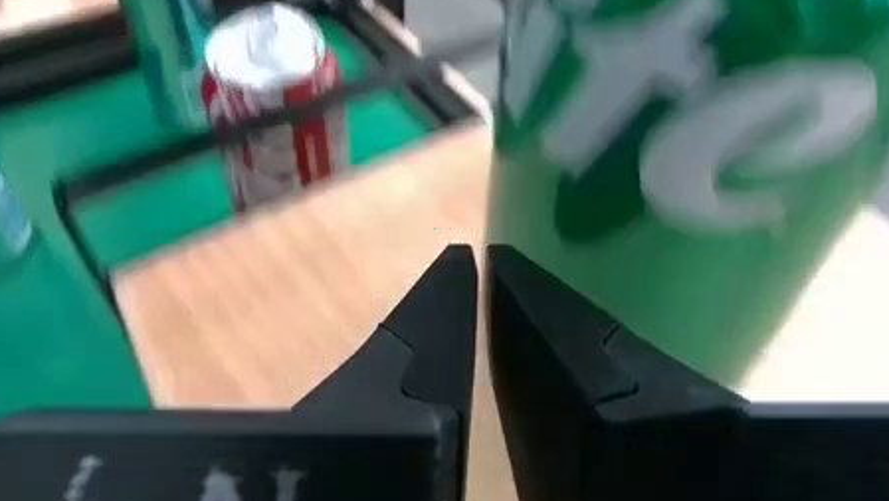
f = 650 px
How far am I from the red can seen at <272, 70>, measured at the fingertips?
Something like 0.199 m.
